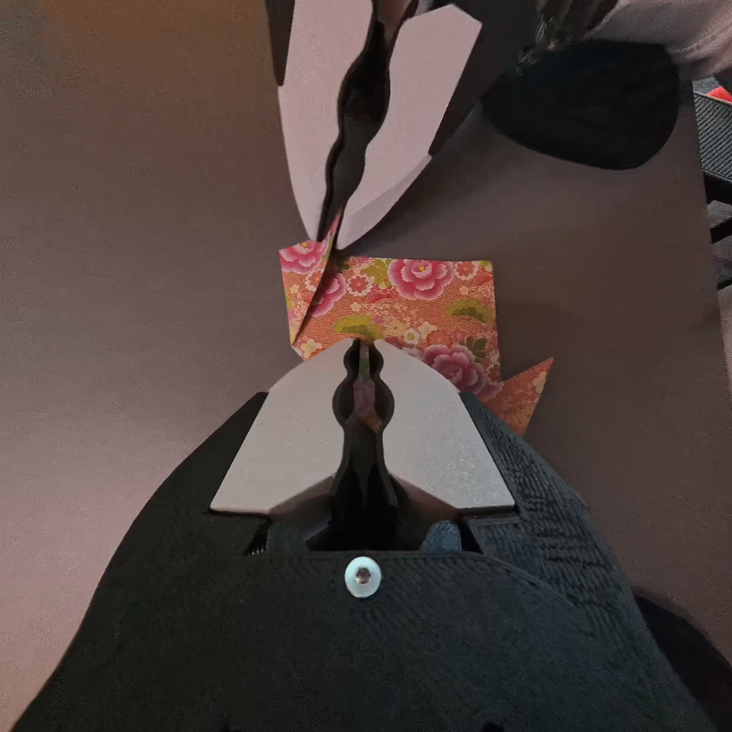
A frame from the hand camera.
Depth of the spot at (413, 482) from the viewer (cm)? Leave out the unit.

6.8

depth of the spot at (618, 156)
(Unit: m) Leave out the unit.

0.189

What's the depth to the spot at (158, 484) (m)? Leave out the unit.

0.123

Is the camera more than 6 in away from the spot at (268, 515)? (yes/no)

no

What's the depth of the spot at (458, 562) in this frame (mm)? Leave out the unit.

51

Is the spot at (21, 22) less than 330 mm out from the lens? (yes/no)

yes

